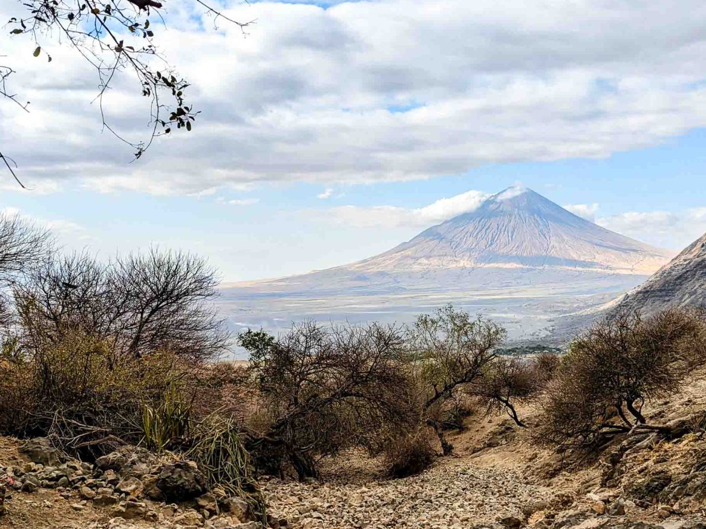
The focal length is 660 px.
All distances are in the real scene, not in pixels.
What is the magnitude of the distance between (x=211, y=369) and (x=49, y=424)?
1656 cm

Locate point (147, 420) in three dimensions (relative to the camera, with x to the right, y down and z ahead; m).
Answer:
(-3.05, 2.35, 10.40)

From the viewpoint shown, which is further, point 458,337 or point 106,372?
point 458,337

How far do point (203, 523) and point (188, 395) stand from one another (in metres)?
5.19

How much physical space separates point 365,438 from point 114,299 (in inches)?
511

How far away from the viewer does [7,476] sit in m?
7.31

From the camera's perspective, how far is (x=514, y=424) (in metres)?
22.8

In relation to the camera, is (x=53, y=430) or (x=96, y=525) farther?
(x=53, y=430)

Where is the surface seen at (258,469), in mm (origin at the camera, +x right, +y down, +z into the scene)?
(-1837, 4080, 13443)

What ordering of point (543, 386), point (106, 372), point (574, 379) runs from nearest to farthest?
point (106, 372) → point (574, 379) → point (543, 386)

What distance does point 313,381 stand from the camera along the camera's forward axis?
50.1 ft

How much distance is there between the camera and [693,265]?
71629mm

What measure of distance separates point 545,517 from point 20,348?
1150 centimetres

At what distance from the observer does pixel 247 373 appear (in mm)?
18902

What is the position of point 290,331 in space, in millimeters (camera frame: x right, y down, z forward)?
(-1562, 1727, 17322)

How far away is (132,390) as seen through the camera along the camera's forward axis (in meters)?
11.7

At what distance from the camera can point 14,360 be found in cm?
1360

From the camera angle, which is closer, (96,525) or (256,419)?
(96,525)

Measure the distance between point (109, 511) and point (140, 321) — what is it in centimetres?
1745

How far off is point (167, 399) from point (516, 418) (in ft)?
47.0

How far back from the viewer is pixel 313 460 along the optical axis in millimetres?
14957

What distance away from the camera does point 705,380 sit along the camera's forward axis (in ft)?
54.5

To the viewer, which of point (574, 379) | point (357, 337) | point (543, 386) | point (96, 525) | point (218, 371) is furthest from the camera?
point (218, 371)
